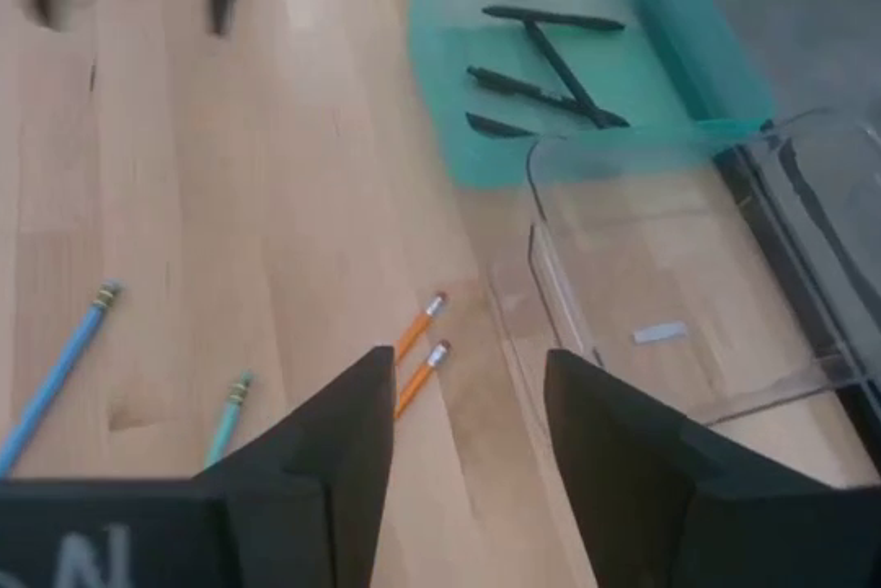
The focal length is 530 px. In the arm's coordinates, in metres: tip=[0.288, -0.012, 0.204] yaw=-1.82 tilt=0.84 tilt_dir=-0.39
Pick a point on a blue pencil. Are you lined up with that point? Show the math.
Blue pencil: at (36, 409)
Where the gripper would land if lowered vertically: (383, 497)
Gap right in the picture ≈ -0.187 m
Gap up in the picture ≈ 0.038 m
Picture right, in the arm's axes = (cos(yaw), sin(yaw)) = (cos(-1.82), sin(-1.82)) = (-0.247, -0.969)
Picture up, in the arm's axes = (-sin(yaw), cos(yaw)) = (0.969, -0.247)
Move = gap right * picture right + gap up * picture up = -0.187 * (-0.247, -0.969) + 0.038 * (0.969, -0.247) = (0.083, 0.172) m
New position = tip + move = (0.288, -0.012) + (0.083, 0.172) = (0.371, 0.160) m
Distance to move = sqrt(0.083^2 + 0.172^2) = 0.191 m
Lined up (within 0.02 m)? 0.191 >= 0.02, so no
